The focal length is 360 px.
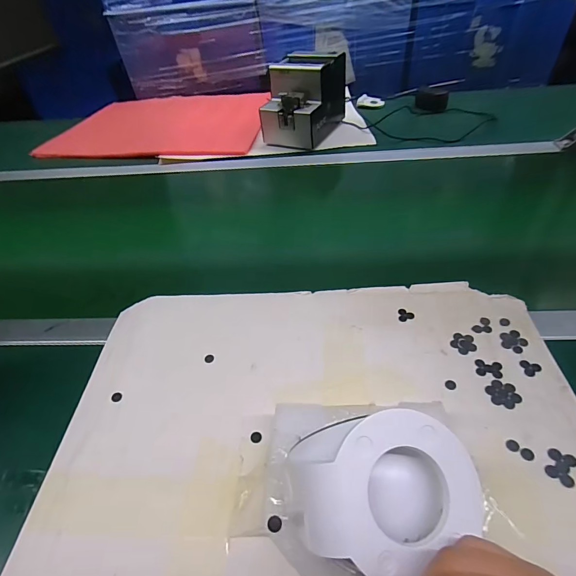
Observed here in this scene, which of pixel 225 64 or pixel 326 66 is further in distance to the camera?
pixel 225 64

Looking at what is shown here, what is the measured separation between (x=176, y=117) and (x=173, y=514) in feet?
3.243

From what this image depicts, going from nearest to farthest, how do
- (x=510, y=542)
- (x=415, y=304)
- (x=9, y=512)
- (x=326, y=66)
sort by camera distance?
(x=510, y=542)
(x=9, y=512)
(x=415, y=304)
(x=326, y=66)

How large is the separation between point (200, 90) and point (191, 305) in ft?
2.958

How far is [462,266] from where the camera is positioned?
3.567 feet

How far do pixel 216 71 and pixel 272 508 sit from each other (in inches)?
44.69

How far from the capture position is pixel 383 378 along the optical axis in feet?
1.203

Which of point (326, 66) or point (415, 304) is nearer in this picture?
point (415, 304)

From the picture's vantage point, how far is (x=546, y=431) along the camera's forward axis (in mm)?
319

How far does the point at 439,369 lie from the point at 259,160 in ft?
2.027

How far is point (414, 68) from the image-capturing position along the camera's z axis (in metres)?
1.020

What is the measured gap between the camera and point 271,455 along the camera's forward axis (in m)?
0.291

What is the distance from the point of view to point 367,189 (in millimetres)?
1210

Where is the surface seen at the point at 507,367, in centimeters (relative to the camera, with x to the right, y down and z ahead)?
(22.6, 8.2, 36.8)

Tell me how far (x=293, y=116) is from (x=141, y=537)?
0.729 metres

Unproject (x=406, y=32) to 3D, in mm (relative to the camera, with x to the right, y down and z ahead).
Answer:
(320, -687, 959)

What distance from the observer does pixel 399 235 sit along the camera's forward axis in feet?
4.248

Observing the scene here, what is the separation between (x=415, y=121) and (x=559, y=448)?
0.746 m

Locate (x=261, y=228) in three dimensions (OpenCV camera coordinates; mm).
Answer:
(-95, -210, 1258)

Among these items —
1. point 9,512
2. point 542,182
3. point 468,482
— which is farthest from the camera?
point 542,182

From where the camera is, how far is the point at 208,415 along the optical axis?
0.355m

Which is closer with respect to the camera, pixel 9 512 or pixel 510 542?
pixel 510 542

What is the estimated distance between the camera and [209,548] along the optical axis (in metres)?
0.277
